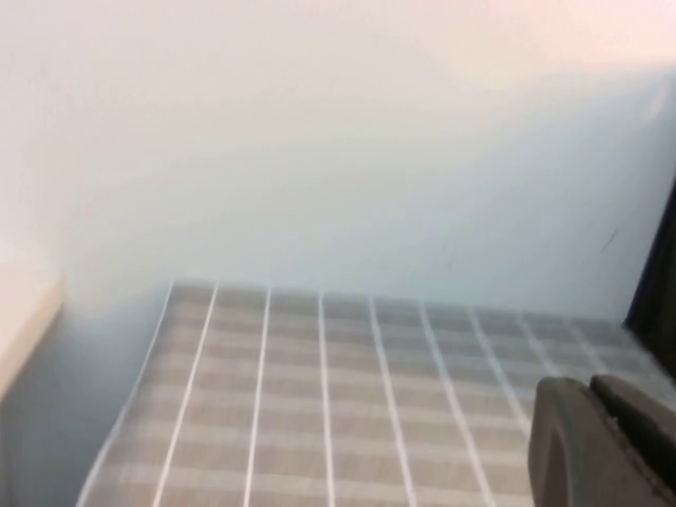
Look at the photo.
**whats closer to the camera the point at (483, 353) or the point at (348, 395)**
the point at (348, 395)

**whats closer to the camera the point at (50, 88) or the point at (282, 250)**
the point at (50, 88)

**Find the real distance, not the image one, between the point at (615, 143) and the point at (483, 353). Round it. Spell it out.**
twenty-one centimetres

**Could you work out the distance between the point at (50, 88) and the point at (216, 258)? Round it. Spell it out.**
eighteen centimetres

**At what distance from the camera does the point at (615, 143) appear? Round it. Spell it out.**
fifty-five centimetres

